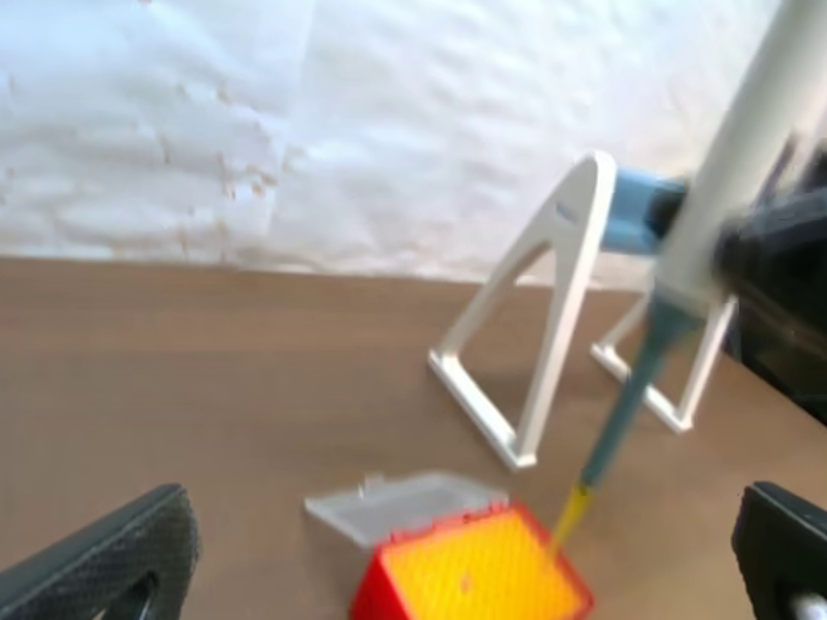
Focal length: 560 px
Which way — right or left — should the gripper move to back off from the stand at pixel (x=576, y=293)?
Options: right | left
left
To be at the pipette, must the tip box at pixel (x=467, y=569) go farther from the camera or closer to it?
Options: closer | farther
closer
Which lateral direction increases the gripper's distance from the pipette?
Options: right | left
left
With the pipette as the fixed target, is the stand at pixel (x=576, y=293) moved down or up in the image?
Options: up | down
up
